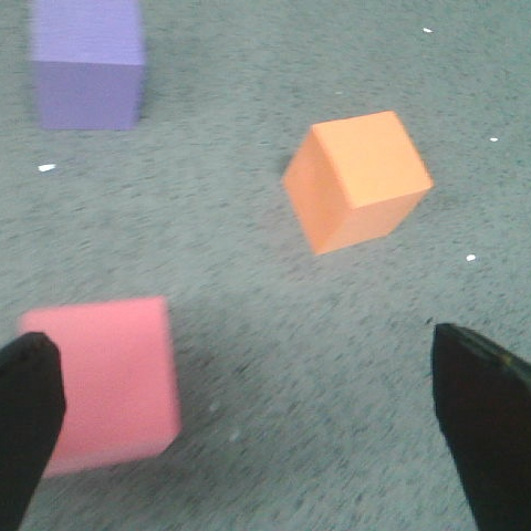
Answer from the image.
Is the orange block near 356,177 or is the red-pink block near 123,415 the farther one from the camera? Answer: Probably the orange block.
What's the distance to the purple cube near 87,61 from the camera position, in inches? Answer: Somewhere near 12.1 inches.
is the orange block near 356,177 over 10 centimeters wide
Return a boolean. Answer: False
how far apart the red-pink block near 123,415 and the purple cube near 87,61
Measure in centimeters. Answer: My estimate is 19.6 centimeters.
